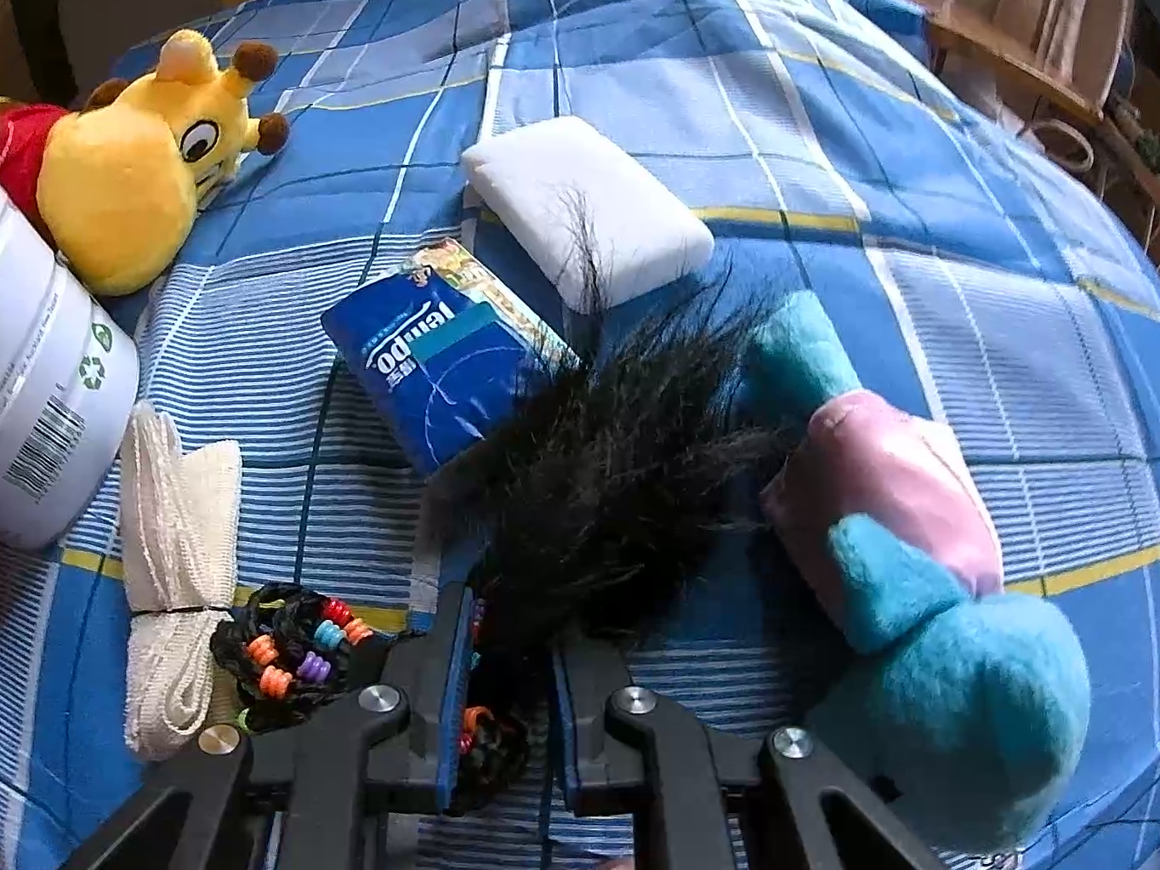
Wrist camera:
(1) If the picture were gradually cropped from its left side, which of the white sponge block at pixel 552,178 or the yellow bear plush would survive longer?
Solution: The white sponge block.
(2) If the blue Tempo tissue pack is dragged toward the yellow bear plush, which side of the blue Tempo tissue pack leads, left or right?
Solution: Left.
